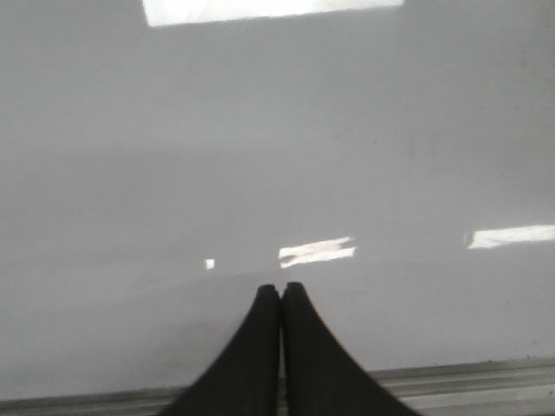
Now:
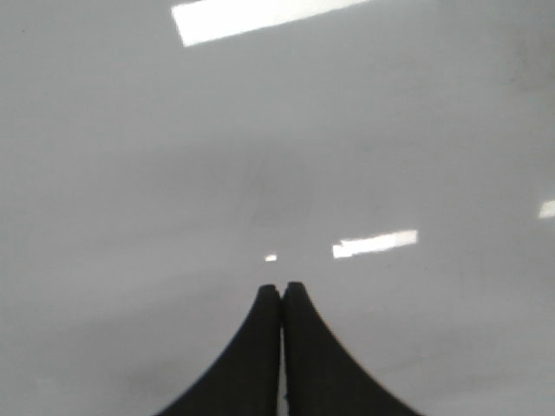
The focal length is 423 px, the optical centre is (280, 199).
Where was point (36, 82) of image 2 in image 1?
out of view
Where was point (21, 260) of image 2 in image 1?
out of view
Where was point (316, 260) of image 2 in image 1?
[259, 123]
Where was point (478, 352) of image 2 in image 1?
[421, 242]
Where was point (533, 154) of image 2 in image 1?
[502, 41]
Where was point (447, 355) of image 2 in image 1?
[388, 243]
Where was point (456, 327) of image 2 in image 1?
[401, 213]
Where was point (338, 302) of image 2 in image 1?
[278, 173]
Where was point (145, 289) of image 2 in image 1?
[49, 129]
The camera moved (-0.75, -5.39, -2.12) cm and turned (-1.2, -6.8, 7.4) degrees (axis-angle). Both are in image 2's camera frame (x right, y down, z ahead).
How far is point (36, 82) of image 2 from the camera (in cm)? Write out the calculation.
Same point in image 1: out of view, so can't triangulate
Depth by eye: about 17.8 cm
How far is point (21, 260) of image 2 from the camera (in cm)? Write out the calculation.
Same point in image 1: out of view, so can't triangulate
Depth by eye: about 17.7 cm
